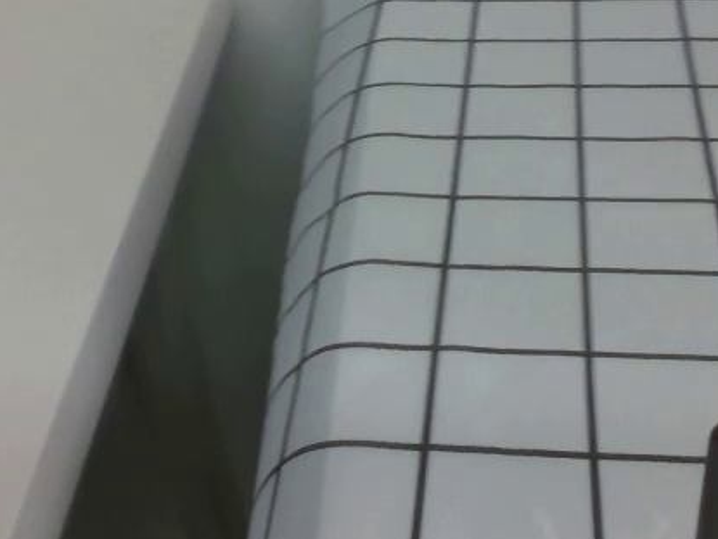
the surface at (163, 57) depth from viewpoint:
19 inches
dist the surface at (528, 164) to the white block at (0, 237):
8 inches
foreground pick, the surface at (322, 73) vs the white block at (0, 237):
The white block at (0, 237)
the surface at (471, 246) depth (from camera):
15 inches
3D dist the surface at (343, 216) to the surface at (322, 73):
5 inches
